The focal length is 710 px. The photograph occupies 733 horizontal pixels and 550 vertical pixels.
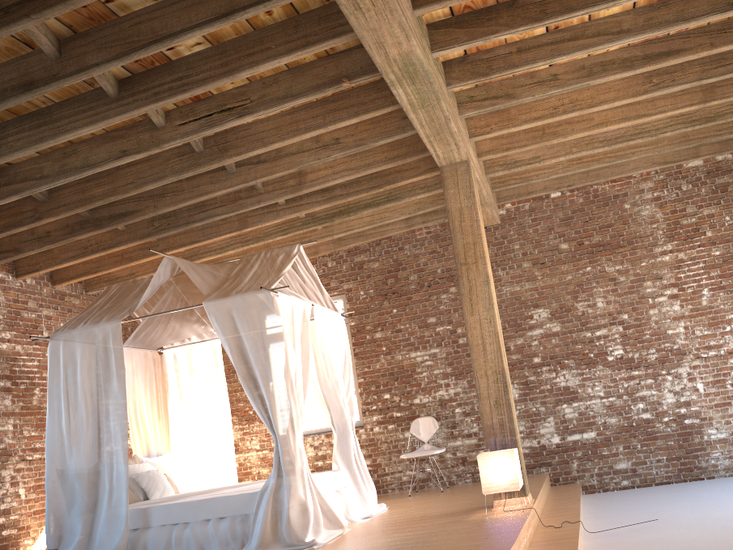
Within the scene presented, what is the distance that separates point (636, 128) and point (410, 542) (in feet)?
16.4

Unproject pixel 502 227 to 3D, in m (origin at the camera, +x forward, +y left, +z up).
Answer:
(9.07, -1.72, 0.60)

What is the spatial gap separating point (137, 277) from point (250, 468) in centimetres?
292

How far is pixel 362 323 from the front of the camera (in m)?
9.39

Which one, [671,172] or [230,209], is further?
[671,172]

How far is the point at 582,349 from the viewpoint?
8.53 metres

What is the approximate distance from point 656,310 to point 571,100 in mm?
3077

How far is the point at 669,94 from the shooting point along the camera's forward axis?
6.96m

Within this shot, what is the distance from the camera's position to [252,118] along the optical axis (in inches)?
221

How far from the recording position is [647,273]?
27.8 ft

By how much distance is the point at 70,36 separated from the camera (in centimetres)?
466

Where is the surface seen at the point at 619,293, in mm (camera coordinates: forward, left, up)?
(8509, -3043, -224)

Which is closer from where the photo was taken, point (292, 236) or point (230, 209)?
point (230, 209)

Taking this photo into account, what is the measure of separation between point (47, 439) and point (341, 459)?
8.83 feet

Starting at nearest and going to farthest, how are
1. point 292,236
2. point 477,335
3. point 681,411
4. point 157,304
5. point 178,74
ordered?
point 178,74 → point 477,335 → point 157,304 → point 681,411 → point 292,236

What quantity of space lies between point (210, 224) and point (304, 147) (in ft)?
6.62

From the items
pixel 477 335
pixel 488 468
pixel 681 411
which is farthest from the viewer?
pixel 681 411

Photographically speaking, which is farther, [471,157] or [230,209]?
[230,209]

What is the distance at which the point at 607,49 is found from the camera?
550 centimetres

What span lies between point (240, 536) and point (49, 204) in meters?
3.49

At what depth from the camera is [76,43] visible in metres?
4.64

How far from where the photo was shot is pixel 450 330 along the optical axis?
29.6 ft

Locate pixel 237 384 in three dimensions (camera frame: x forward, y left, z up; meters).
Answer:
(9.77, 1.76, -1.50)
